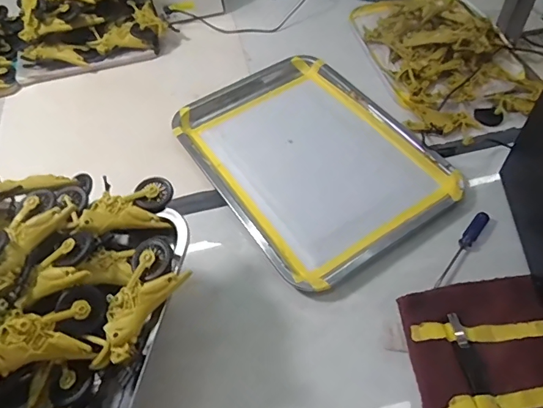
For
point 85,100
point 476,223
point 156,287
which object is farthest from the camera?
point 85,100

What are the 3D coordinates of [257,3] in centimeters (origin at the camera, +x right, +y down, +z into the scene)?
(-2.7, -37.3, 82.2)

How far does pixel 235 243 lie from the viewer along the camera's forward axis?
20.82 inches

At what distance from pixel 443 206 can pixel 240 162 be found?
0.27 m

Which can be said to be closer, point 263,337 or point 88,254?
point 88,254

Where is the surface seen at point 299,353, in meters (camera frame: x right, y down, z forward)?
(0.030, 0.156, 0.459)

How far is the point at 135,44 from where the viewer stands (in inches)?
29.05

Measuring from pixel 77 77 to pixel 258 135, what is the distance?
0.34m

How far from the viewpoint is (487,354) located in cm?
43.2

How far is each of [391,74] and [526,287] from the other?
0.37 meters

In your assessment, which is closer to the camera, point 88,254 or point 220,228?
point 88,254

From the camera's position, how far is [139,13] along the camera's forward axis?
74.9cm

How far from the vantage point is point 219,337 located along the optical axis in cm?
47.1

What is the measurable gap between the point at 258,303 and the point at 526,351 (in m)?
0.27

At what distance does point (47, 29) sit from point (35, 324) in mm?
540

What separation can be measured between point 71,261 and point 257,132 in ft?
1.07

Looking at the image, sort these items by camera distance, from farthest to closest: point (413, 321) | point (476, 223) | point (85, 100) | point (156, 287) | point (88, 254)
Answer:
point (85, 100) → point (476, 223) → point (413, 321) → point (88, 254) → point (156, 287)

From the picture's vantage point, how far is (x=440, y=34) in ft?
2.20

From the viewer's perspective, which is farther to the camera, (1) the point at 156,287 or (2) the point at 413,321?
(2) the point at 413,321

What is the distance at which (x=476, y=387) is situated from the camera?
41.3cm

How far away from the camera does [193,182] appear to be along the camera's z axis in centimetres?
58.1

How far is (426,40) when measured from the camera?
2.260 ft

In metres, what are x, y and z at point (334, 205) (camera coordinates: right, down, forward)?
(0.081, 0.002, 0.561)
